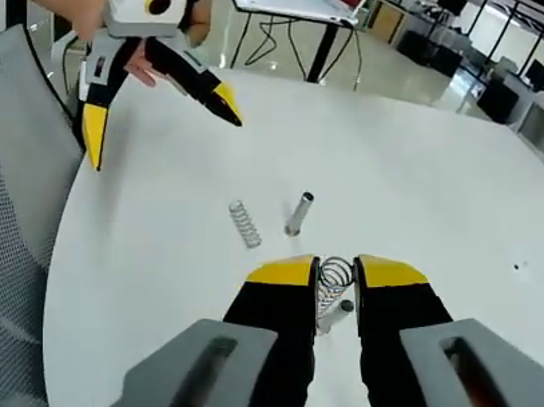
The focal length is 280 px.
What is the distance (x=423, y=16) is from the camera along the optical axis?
3.455 m

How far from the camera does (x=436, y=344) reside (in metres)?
0.053

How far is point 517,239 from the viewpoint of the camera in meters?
0.381

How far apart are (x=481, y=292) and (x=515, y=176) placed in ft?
1.654

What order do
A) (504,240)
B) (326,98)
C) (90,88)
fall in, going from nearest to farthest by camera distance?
(90,88) → (504,240) → (326,98)

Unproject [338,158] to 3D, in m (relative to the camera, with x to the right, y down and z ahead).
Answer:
(0.103, -0.070, 0.425)

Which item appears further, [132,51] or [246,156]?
[246,156]

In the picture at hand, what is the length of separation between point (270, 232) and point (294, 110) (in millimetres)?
278

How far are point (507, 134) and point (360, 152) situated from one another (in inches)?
33.76

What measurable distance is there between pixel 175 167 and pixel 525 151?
1.154m

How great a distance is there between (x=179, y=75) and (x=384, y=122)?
457mm

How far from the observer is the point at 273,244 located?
293 millimetres

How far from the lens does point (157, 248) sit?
0.839 feet

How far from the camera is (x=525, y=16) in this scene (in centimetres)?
255.5

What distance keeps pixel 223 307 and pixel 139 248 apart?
0.095 m

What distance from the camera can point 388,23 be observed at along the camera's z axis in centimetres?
371.4

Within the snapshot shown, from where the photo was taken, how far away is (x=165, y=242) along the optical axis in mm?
263

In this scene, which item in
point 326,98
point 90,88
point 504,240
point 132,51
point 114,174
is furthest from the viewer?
point 326,98

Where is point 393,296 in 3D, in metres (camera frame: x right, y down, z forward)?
(0.037, 0.032, 0.082)

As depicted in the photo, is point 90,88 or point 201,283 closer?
point 90,88

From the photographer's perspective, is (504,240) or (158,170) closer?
(158,170)

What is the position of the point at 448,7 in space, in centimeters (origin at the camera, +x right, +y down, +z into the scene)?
(273.6, -305.7, 304.0)

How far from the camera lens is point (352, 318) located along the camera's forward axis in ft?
0.819
